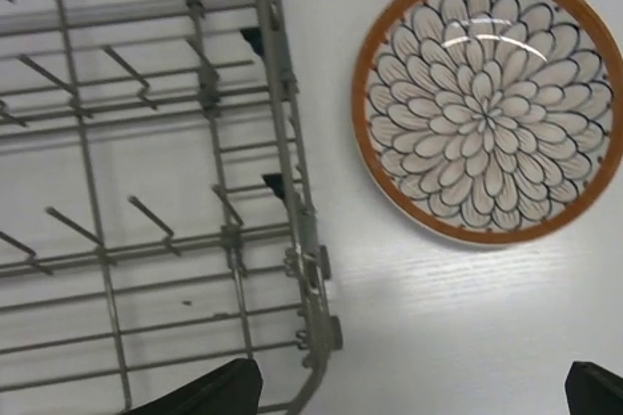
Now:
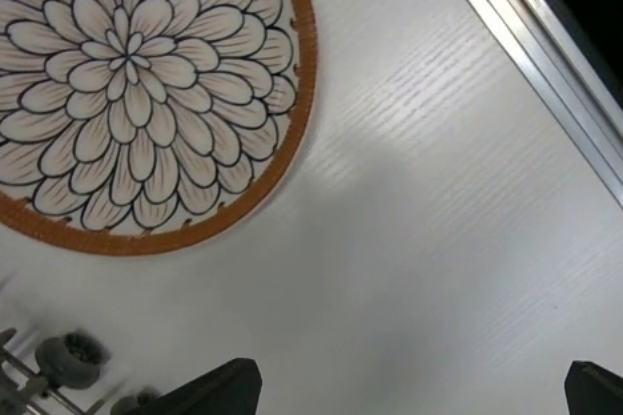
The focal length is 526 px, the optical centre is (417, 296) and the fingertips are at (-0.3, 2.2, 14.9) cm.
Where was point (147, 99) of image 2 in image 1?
[479, 144]
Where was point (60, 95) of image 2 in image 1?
[432, 111]
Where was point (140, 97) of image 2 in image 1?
[476, 141]
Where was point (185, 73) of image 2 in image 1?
[511, 145]
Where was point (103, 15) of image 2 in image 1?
[488, 88]
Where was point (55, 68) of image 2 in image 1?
[441, 97]
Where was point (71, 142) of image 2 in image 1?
[417, 139]
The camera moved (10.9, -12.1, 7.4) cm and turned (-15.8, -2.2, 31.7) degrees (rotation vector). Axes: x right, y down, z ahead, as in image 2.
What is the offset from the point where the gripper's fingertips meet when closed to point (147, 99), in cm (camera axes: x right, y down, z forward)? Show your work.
Same point in image 1: (479, 144)
Lens distortion: small
Without the rotation = (479, 144) rotated by (15.8, 2.2, -31.7) degrees = (364, -42)
Disparity in x = 364 - 147 = 217 px
Pixels from centre = 364 - 417 = -53 px
Depth = (focal length × move right - pixels from centre × move ahead) / disparity = (526 × 10.9 - (-53) × 7.4) / 217 = (5733.4 - (-392.2)) / 217 = 6125.6 / 217 = 28.2 cm
Right of the camera ≈ -14.7 cm
Down from the camera ≈ -10.7 cm
From the fingertips = (right, down, depth) - fingertips = (-14.7, -10.7, 28.2) - (-0.3, 2.2, 14.9) = (-14.4, -12.9, 13.3) cm
Between the fingers? no
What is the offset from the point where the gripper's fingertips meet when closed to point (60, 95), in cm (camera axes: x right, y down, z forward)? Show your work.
Same point in image 1: (432, 111)
Lens distortion: small
Without the rotation = (432, 111) rotated by (15.8, 2.2, -31.7) degrees = (298, -48)
Disparity in x = 298 - 60 = 238 px
Pixels from centre = 298 - 417 = -119 px
Depth = (focal length × move right - pixels from centre × move ahead) / disparity = (526 × 10.9 - (-119) × 7.4) / 238 = (5733.4 - (-880.6)) / 238 = 6614 / 238 = 27.8 cm
Right of the camera ≈ -19.2 cm
Down from the camera ≈ -10.8 cm
From the fingertips = (right, down, depth) - fingertips = (-19.2, -10.8, 27.8) - (-0.3, 2.2, 14.9) = (-18.9, -13.0, 12.9) cm
Between the fingers? no
